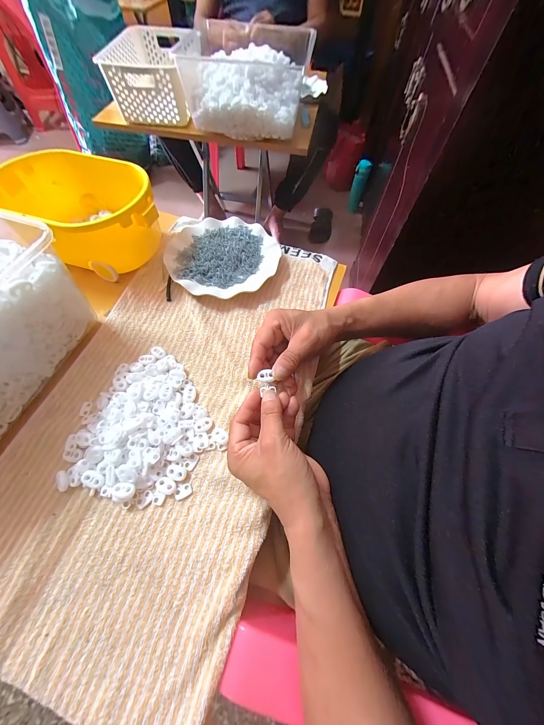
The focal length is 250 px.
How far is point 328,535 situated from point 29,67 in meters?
2.818

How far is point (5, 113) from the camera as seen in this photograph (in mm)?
1571

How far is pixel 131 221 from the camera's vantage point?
0.347 m

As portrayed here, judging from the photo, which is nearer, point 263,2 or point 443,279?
point 443,279

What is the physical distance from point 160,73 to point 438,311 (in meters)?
0.798

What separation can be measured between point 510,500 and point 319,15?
1.715 metres

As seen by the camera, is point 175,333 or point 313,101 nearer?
point 175,333

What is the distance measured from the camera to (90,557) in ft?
0.820

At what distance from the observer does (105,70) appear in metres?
0.590

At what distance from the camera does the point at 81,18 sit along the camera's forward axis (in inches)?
35.30

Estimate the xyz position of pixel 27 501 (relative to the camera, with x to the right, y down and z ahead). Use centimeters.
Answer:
(-26.6, 15.1, 27.1)

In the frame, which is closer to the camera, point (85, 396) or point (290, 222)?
point (85, 396)

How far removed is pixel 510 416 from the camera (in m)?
0.173

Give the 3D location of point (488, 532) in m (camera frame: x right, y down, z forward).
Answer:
(0.132, 0.104, 0.152)

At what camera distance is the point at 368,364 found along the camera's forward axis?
0.975 feet

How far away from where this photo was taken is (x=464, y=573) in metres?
0.154

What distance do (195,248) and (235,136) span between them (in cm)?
46.0

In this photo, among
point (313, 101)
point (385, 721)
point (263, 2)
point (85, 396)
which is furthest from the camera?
point (263, 2)

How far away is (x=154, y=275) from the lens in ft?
1.394

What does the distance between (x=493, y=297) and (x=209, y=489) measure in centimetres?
41.8

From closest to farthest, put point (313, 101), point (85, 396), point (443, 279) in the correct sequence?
1. point (85, 396)
2. point (443, 279)
3. point (313, 101)

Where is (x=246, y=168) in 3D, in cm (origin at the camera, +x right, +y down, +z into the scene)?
(-15.2, -115.9, 149.2)

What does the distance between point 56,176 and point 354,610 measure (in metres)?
0.701
